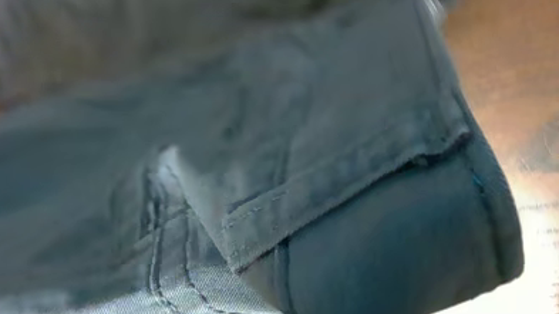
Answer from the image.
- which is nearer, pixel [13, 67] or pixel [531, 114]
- Pixel [531, 114].
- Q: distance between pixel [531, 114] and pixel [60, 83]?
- 45.6 centimetres.
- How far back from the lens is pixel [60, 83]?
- 51.1 centimetres.
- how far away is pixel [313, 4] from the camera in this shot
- 36.3 centimetres.
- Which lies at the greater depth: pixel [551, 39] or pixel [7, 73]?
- Pixel [7, 73].
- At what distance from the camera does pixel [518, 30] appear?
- 29.6 centimetres.
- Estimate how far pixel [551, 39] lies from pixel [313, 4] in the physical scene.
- 17.6 centimetres.
